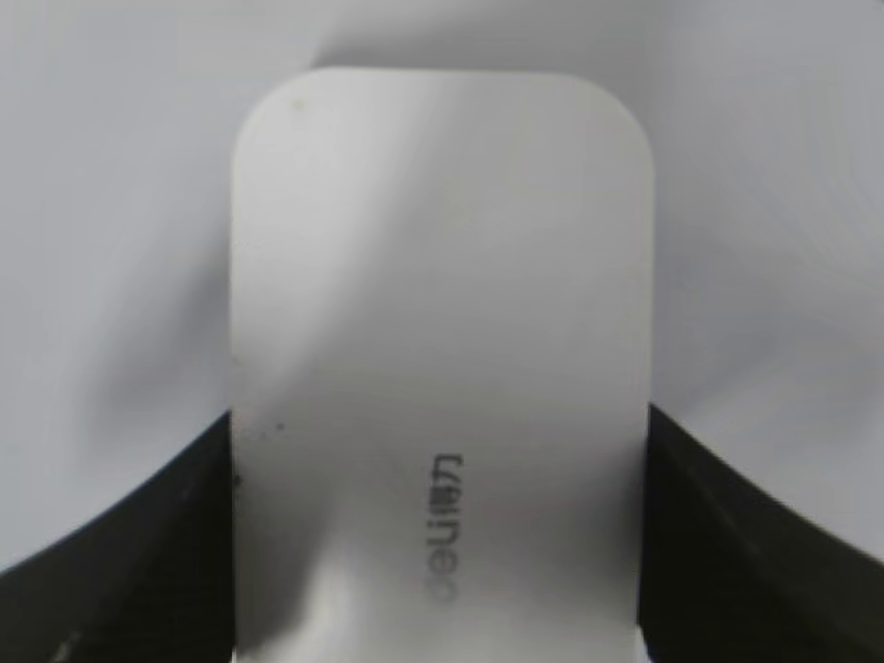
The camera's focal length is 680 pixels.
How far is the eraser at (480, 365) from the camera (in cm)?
9.7
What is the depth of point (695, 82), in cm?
13.0
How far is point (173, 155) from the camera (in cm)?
12.3
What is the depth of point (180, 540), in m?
0.079
